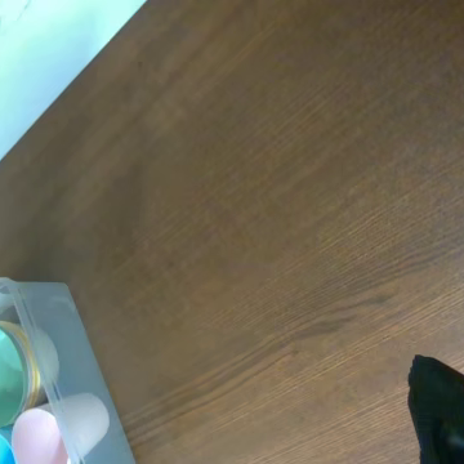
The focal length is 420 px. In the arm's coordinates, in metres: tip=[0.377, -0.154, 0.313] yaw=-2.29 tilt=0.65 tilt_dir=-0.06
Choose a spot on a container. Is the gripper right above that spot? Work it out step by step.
Container: at (32, 304)
Where the gripper would land: (338, 292)
Gap right in the picture ~ -0.306 m
Gap up in the picture ~ -0.021 m
Picture right, in the arm's axes = (cos(yaw), sin(yaw)) = (cos(-2.29), sin(-2.29)) = (-0.659, -0.752)
Picture up, in the arm's axes = (-sin(yaw), cos(yaw)) = (0.752, -0.659)
Move = gap right * picture right + gap up * picture up = -0.306 * (-0.659, -0.752) + (-0.021) * (0.752, -0.659) = (0.186, 0.244) m
New position = tip + move = (0.377, -0.154) + (0.186, 0.244) = (0.563, 0.090) m
Distance to move = sqrt(0.186**2 + 0.244**2) = 0.307 m
Lined up (within 0.02 m)? 0.307 >= 0.02, so no
